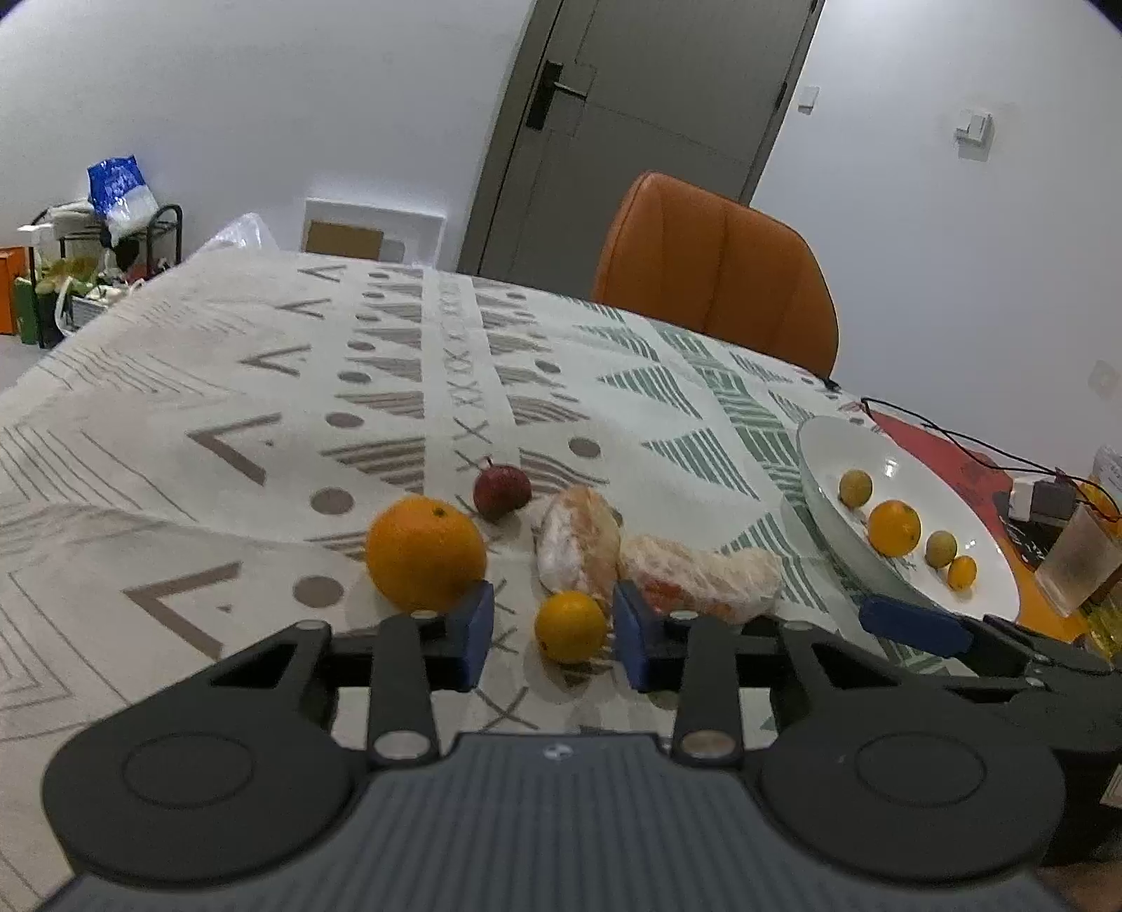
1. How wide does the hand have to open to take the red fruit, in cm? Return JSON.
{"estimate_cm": 2.5}
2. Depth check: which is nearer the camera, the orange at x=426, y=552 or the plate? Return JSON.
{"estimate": "orange"}
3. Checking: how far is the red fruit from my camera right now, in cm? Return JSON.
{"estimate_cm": 22.0}
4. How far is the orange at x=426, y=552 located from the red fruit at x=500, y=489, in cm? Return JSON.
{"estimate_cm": 6.3}
